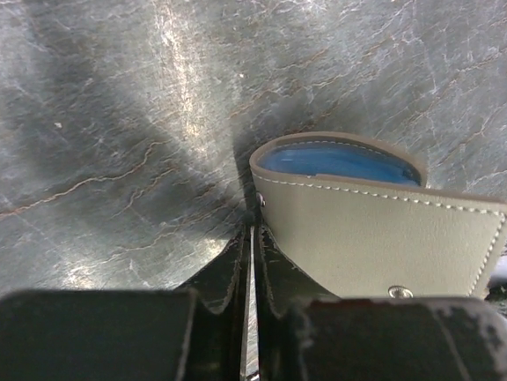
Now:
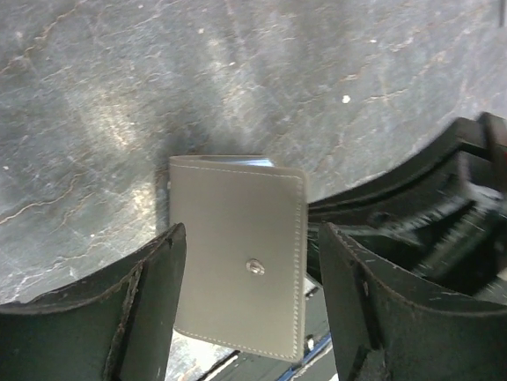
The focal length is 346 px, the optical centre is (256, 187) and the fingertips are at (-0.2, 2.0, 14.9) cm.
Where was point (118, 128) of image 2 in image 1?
[221, 80]
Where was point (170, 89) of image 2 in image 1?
[303, 28]
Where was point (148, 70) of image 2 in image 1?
out of view
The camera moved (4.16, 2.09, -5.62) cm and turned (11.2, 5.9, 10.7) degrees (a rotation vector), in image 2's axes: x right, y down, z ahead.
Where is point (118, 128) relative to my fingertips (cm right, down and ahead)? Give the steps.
Same point in image 1: (221, 80)
Lens distortion: small
With the camera's turn undone = (221, 80) rotated by (-11.2, -5.9, -10.7) degrees = (174, 161)
Shift in x = 174 - 118 = 56 px
Pixels from centre = 174 - 256 = -82 px
Depth = (focal length · move right - pixels from centre · move ahead) / shift = (346 · 4.16 - (-82) · (-5.62)) / 56 = (1439.36 - 460.84) / 56 = 978.52 / 56 = 17.5 cm
Right of the camera = (x - centre x) · depth / focal length = (118 - 256) · 17.5 / 346 = -7.0 cm
Down from the camera = (y - centre y) · depth / focal length = (128 - 187) · 17.5 / 346 = -3.0 cm
From the fingertips = (right, down, depth) - fingertips = (-7.0, -3.0, 17.5) - (-0.2, 2.0, 14.9) = (-6.8, -5.0, 2.6) cm
Is that point where the fingertips would close? no
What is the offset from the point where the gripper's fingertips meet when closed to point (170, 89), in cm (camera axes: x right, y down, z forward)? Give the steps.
Same point in image 1: (303, 28)
Lens distortion: small
With the camera's turn undone = (303, 28) rotated by (-11.2, -5.9, -10.7) degrees = (243, 102)
Shift in x = 243 - 170 = 73 px
Pixels from centre = 243 - 256 = -13 px
Depth = (focal length · move right - pixels from centre · move ahead) / shift = (346 · 4.16 - (-13) · (-5.62)) / 73 = (1439.36 - 73.06) / 73 = 1366.3 / 73 = 18.7 cm
Right of the camera = (x - centre x) · depth / focal length = (170 - 256) · 18.7 / 346 = -4.6 cm
Down from the camera = (y - centre y) · depth / focal length = (89 - 187) · 18.7 / 346 = -5.3 cm
From the fingertips = (right, down, depth) - fingertips = (-4.6, -5.3, 18.7) - (-0.2, 2.0, 14.9) = (-4.4, -7.3, 3.8) cm
Is that point where the fingertips would close? no
